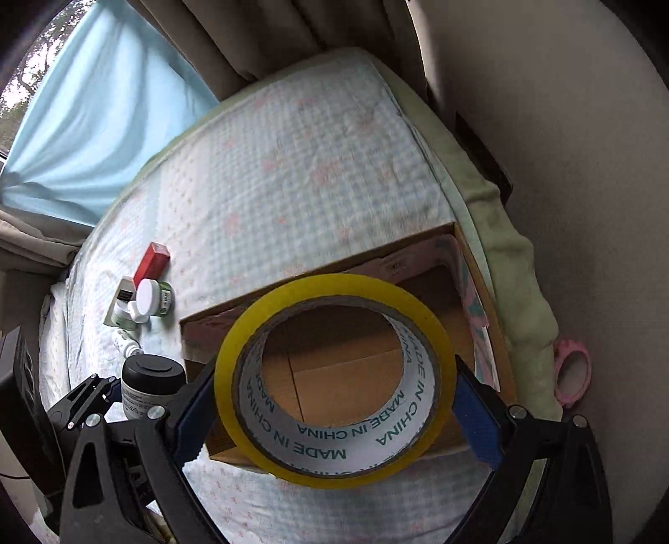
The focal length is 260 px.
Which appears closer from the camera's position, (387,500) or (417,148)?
(387,500)

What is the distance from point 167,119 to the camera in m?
0.636

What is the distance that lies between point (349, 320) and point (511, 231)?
0.780ft

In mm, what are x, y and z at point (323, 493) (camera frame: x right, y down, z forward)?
(-15, 280, 259)

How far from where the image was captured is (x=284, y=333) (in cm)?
31.7

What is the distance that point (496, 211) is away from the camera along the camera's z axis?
281mm

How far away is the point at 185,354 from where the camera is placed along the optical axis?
25.4cm

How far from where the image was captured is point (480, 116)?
0.390 m

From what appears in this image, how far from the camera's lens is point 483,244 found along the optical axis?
263mm

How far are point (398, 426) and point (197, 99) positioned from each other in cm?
101.9

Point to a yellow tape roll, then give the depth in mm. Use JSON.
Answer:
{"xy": [335, 456], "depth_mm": 101}

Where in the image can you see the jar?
[153, 387]

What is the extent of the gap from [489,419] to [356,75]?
0.531 meters

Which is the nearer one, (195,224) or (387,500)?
(387,500)

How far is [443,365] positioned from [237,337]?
0.078 meters

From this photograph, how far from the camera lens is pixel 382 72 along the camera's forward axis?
36.5cm

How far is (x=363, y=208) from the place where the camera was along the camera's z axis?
31.6 cm

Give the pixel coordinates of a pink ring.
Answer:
(573, 377)

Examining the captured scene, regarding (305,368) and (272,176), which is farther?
(272,176)

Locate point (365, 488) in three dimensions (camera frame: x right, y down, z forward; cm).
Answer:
(3.9, 25.5, 24.5)
